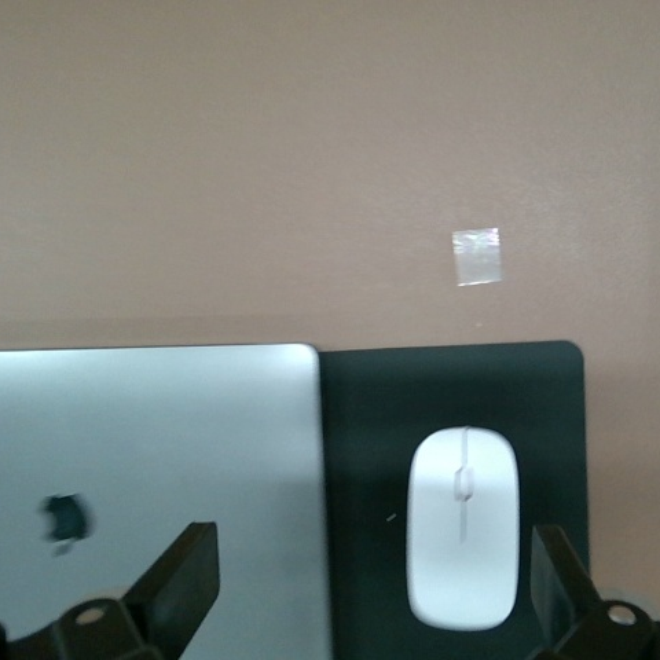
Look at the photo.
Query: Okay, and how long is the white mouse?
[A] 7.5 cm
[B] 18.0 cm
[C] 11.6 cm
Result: [C]
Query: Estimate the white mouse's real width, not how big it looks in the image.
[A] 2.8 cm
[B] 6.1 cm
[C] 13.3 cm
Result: [B]
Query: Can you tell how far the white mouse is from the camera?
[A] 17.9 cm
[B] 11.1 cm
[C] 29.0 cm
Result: [C]
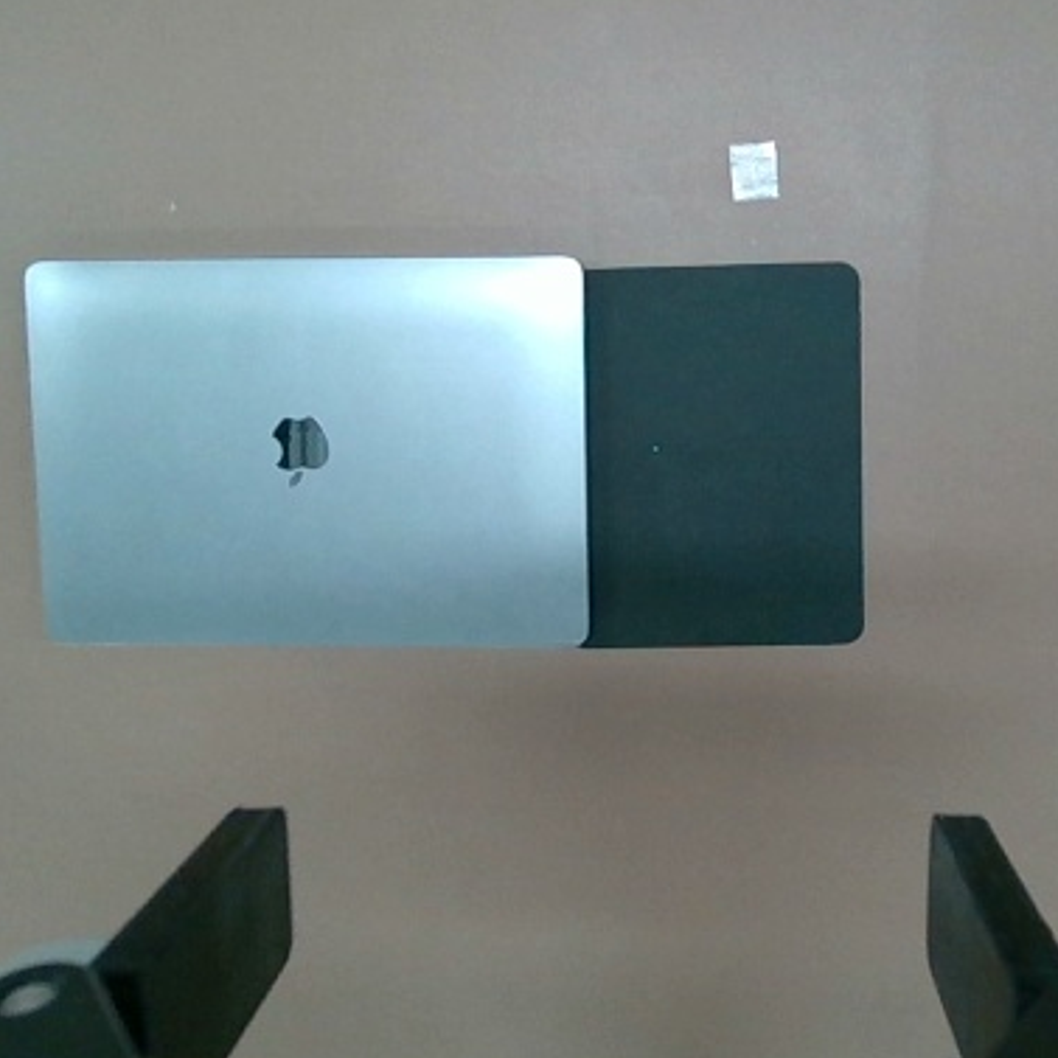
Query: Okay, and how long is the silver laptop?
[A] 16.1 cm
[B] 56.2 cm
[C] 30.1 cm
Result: [C]
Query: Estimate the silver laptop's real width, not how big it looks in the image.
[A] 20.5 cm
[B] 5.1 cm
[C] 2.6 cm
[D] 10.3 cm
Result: [A]
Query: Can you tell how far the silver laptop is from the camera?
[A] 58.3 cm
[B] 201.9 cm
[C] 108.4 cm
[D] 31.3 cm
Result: [A]
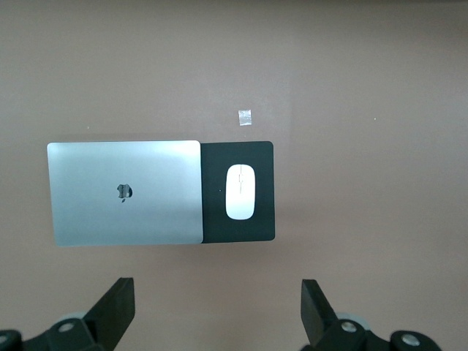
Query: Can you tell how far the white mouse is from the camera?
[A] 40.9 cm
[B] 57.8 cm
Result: [B]
